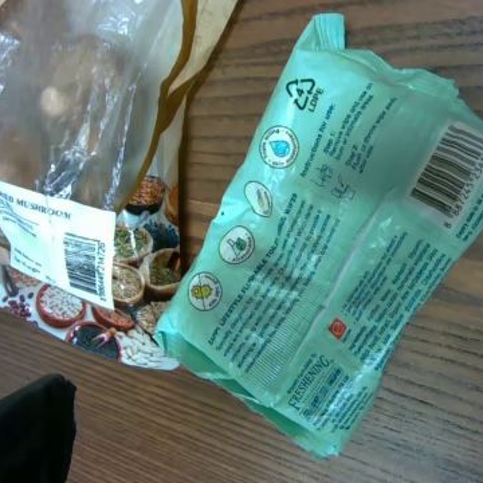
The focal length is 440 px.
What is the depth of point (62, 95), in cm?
14.6
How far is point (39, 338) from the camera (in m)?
0.21
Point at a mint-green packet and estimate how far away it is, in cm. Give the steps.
Position in the image: (336, 269)
Opposite edges: (254, 410), (431, 74)
Apparent span = sqrt((431 - 254)^2 + (410 - 74)^2) = 380 px
Actual span ≈ 12.1 cm
Depth = focal length * actual span / apparent span = 440 * 12.1 / 380 = 14.0 cm
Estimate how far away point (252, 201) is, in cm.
14.1
